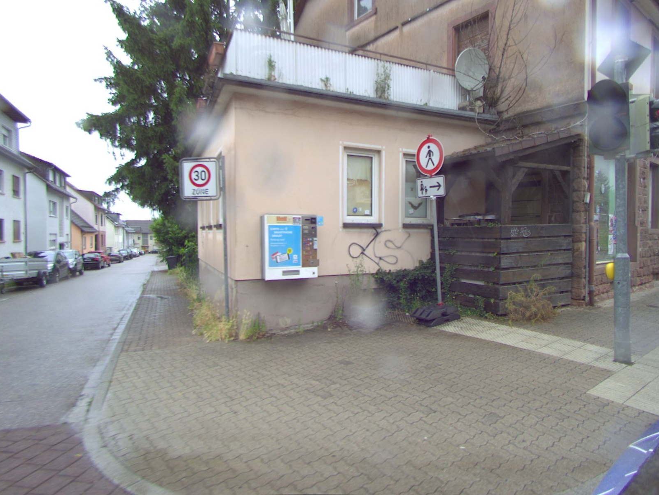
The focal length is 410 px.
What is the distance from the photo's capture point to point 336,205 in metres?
7.42

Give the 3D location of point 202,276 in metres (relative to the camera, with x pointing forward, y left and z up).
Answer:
(11.90, 3.75, -0.81)

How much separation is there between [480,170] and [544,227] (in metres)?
2.17

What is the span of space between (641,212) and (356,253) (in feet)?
24.5

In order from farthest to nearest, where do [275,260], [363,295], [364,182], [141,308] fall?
1. [141,308]
2. [364,182]
3. [363,295]
4. [275,260]

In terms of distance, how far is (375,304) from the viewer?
25.7ft

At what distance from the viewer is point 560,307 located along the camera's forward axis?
7374mm

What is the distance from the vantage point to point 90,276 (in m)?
22.4

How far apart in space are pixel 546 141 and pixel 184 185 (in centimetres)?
622

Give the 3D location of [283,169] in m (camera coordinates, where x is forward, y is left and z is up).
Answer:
(6.89, 0.79, 1.27)

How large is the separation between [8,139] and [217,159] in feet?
86.9

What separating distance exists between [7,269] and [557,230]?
1894 cm

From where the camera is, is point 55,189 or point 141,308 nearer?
point 141,308

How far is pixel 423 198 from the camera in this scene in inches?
335

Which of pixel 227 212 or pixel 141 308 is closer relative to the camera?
pixel 227 212

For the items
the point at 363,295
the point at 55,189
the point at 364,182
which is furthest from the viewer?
the point at 55,189

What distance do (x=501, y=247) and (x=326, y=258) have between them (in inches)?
117

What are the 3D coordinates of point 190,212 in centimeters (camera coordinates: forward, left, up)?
(1332, 459, 112)

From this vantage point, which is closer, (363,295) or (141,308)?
(363,295)

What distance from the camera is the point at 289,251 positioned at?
6639 mm

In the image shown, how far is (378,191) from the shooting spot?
7946 mm

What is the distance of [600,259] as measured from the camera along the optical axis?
880 centimetres

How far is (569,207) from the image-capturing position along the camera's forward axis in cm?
791
